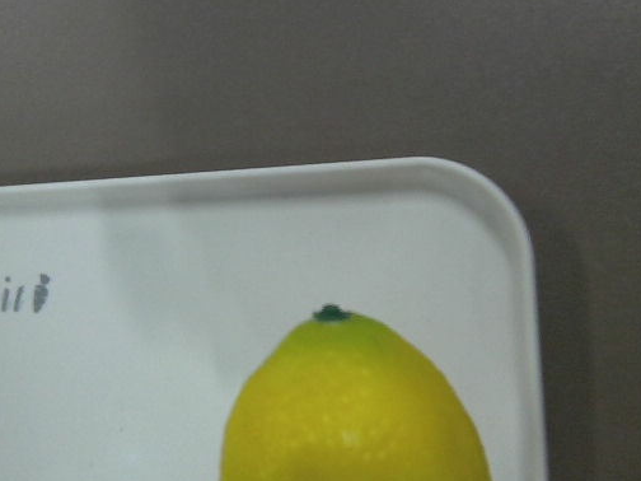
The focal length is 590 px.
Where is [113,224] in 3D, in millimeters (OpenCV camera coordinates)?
(-85, -7, 238)

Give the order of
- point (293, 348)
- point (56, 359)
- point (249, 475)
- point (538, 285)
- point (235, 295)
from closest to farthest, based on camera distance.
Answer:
point (249, 475), point (293, 348), point (538, 285), point (235, 295), point (56, 359)

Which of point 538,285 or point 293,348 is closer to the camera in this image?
point 293,348

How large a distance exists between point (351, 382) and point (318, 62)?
0.391 ft

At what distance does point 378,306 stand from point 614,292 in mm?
77

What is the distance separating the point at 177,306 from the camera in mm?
232

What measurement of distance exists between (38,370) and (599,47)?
0.816 feet

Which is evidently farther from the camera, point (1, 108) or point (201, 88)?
point (1, 108)

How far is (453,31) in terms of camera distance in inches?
7.97

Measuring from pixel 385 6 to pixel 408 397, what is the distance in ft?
0.440

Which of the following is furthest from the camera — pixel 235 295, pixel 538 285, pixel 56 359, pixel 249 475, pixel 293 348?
pixel 56 359

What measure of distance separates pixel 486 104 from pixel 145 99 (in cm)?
13.2

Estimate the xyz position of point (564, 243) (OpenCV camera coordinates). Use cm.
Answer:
(8.0, 0.1, 19.6)

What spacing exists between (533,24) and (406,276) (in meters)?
0.095

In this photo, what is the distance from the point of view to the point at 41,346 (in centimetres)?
24.9

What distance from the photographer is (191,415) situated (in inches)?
9.12

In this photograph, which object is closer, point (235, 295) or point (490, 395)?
point (490, 395)

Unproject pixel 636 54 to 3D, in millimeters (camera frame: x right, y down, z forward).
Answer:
(101, -60, 188)

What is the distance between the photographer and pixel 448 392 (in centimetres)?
19.5

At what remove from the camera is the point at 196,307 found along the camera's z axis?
0.230 m

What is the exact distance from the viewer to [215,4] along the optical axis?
0.225m

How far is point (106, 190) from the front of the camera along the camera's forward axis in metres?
0.233

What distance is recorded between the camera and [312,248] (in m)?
0.217
